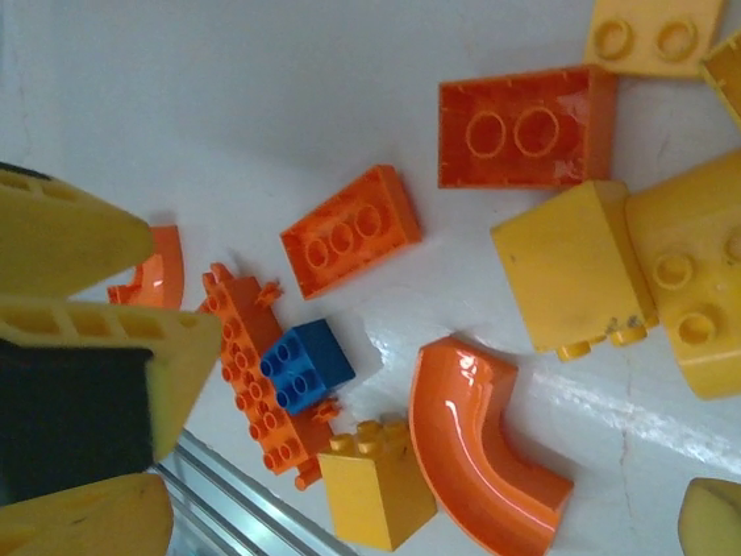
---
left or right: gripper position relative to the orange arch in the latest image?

left

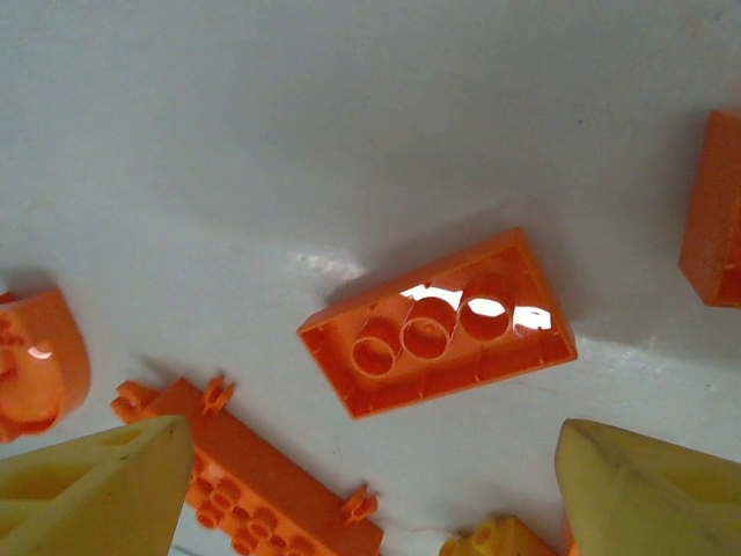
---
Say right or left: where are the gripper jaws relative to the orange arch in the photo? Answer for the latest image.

right

